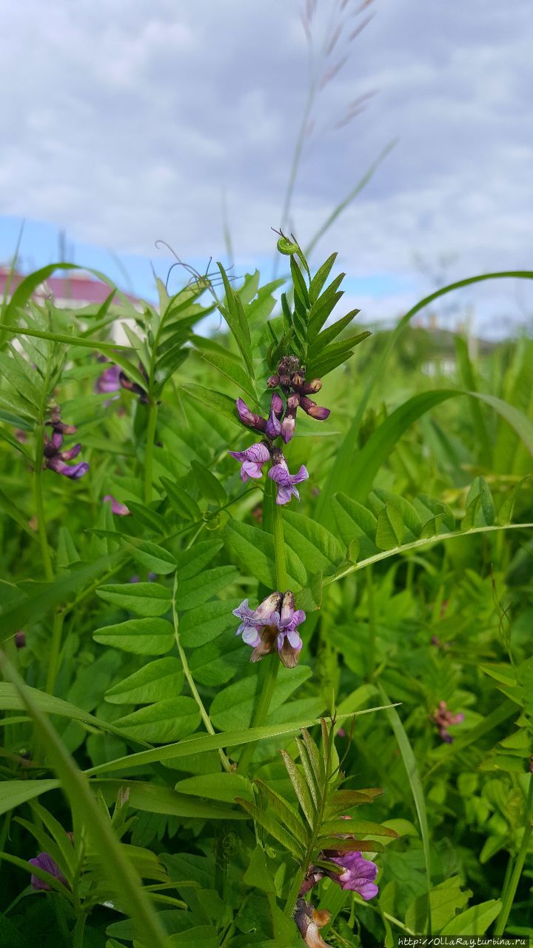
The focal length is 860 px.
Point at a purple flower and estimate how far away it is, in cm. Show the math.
Location: (272, 628)
Endpoints: (246, 599), (296, 663)
Apparent span = √((296 - 246)² + (663 - 599)²) = 81 px
Real span ≈ 1.6 cm
Distance from the camera = focal length × real span / apparent span = 860 × 1.6 / 81 = 17.0 cm
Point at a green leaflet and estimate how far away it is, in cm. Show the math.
Location: (165, 799)
Endpoints: (91, 784), (241, 818)
Apparent span = √((241 - 91)² + (818 - 784)²) = 154 px
Real span ≈ 3.0 cm
Distance from the camera = focal length × real span / apparent span = 860 × 3.0 / 154 = 16.8 cm
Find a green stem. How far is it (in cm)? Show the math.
Location: (270, 659)
Endpoints: (243, 772), (280, 507)
Apparent span = √((280 - 243)² + (772 - 507)²) = 268 px
Real span ≈ 5.3 cm
Distance from the camera = focal length × real span / apparent span = 860 × 5.3 / 268 = 17.0 cm
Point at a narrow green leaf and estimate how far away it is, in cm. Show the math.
Location: (414, 789)
Endpoints: (380, 684), (429, 933)
Apparent span = √((429 - 380)² + (933 - 684)²) = 254 px
Real span ≈ 5.9 cm
Distance from the camera = focal length × real span / apparent span = 860 × 5.9 / 254 = 20.0 cm
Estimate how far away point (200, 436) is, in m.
0.255
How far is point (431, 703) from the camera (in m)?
0.243
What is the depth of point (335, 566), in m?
0.187
